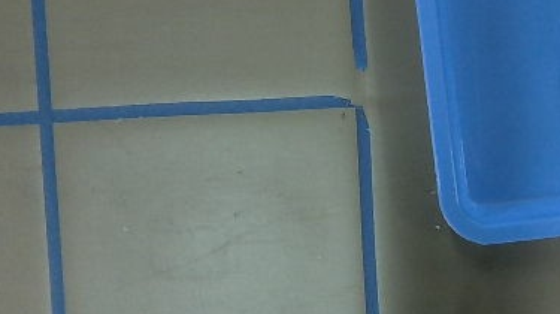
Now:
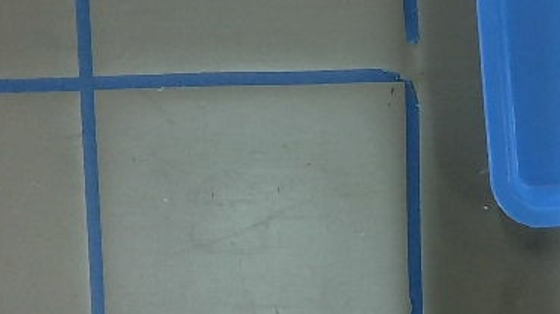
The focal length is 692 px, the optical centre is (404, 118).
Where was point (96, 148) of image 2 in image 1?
[56, 180]
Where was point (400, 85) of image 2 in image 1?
[351, 111]
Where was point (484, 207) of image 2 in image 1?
[436, 226]
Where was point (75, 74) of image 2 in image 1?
[34, 108]
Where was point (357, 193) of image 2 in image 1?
[313, 217]
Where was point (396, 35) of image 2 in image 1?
[346, 62]
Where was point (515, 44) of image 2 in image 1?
[461, 68]
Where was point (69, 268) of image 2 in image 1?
[31, 299]
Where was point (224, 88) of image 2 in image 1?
[181, 119]
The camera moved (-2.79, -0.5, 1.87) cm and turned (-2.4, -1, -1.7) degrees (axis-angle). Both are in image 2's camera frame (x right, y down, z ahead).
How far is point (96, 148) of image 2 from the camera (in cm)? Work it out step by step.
Same point in image 1: (56, 180)
Lens distortion: small
Without the rotation = (56, 180) rotated by (2.4, 1, 1.7) degrees = (71, 140)
Shift in x = 71 - 96 = -25 px
Pixels from centre = 71 - 404 = -333 px
Depth = (focal length * move right - pixels from centre * move ahead) / shift = (692 * (-2.79) - (-333) * 1.87) / (-25) = (-1930.68 - (-622.71)) / (-25) = -1307.97 / (-25) = 52.3 cm
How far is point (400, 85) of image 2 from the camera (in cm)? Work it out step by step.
Same point in image 1: (351, 111)
Lens distortion: small
Without the rotation = (351, 111) rotated by (2.4, 1, 1.7) degrees = (364, 81)
Shift in x = 364 - 400 = -36 px
Pixels from centre = 364 - 404 = -40 px
Depth = (focal length * move right - pixels from centre * move ahead) / shift = (692 * (-2.79) - (-40) * 1.87) / (-36) = (-1930.68 - (-74.8)) / (-36) = -1855.88 / (-36) = 51.6 cm
